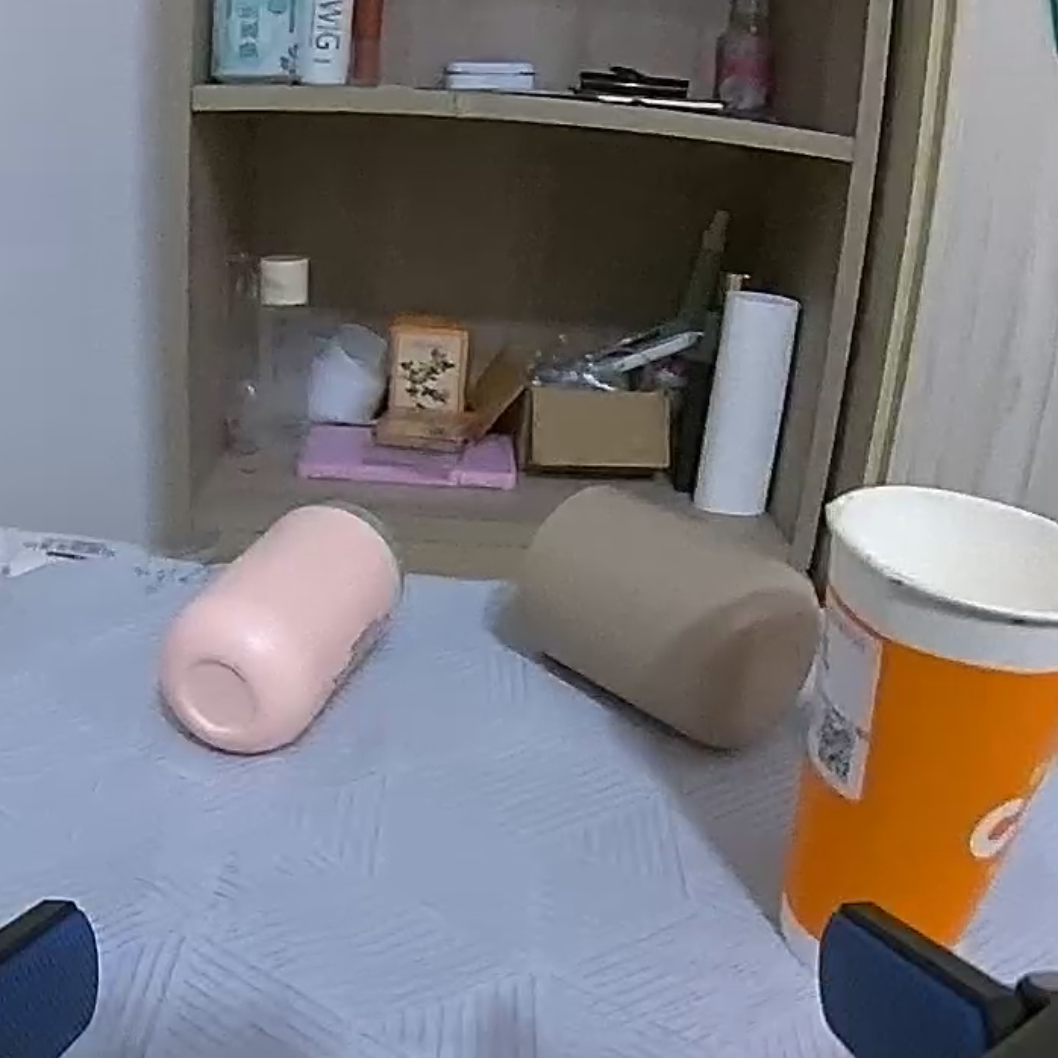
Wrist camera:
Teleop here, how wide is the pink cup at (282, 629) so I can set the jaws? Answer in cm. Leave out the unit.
6.1
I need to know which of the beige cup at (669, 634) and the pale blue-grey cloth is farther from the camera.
beige cup
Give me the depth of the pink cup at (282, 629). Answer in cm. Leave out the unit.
38.5
